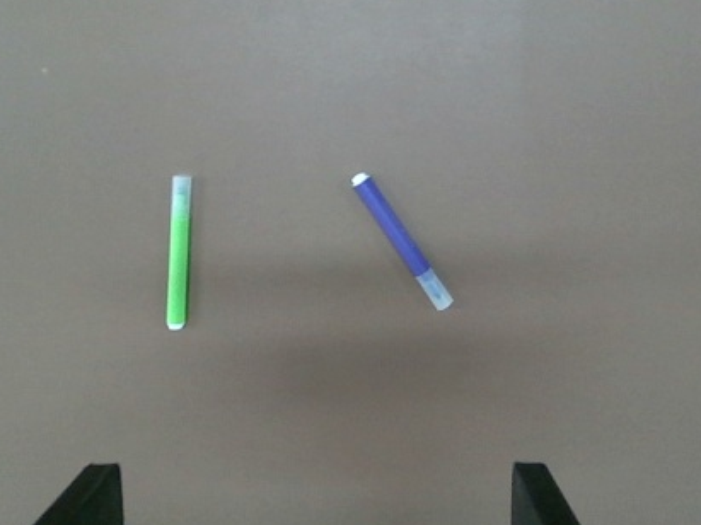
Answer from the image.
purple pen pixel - (405, 241)
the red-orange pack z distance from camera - Can't see any red-orange pack
